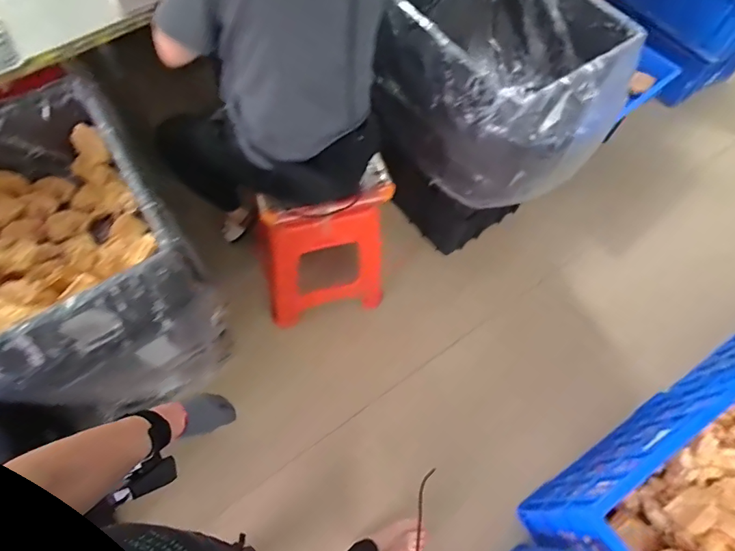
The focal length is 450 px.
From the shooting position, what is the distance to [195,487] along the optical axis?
1.267 metres

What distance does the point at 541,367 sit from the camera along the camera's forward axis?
1.434 metres

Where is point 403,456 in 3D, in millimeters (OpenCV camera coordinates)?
(99, 526, 1339)

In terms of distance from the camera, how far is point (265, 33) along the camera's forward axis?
673 millimetres

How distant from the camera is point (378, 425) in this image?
1344 mm

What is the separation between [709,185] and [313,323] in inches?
61.89

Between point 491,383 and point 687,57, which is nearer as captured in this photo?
point 491,383

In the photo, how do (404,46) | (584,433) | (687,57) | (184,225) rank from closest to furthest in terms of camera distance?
(404,46) → (184,225) → (584,433) → (687,57)

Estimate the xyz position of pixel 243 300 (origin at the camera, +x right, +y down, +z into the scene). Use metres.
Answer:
(-0.371, 0.075, 1.316)

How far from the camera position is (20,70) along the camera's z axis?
0.803 metres

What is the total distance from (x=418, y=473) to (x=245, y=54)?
1.161 m

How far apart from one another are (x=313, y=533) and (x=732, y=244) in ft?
5.840

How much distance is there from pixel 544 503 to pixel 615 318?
1.986 ft

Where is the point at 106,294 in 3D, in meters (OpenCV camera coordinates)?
(-0.434, 0.032, 0.713)

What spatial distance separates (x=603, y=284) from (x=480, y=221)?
1.405 ft

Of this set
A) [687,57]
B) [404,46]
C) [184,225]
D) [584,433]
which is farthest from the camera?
[687,57]

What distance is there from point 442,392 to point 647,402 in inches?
21.85

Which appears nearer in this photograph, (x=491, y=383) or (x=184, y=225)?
(x=184, y=225)

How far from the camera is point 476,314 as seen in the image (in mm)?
1455

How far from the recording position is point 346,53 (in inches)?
29.99

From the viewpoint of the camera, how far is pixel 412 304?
1435mm

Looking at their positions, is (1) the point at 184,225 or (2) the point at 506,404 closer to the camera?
(1) the point at 184,225

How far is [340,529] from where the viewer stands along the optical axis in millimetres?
1242
